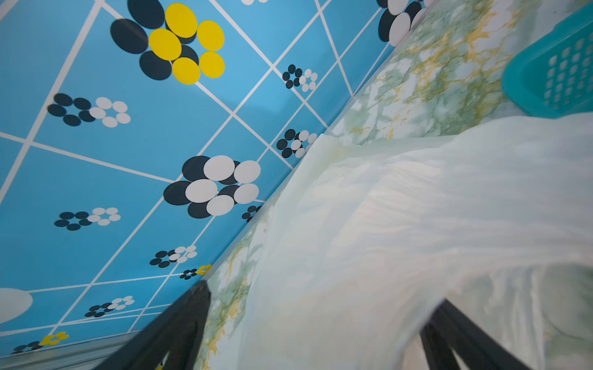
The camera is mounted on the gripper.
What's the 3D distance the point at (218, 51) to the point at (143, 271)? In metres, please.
0.444 metres.
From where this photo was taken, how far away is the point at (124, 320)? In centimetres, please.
48.7 centimetres.
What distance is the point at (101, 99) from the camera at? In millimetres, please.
255 millimetres.
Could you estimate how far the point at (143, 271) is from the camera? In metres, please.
0.438 metres.
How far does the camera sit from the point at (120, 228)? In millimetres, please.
362 millimetres.
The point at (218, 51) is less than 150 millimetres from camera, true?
No.
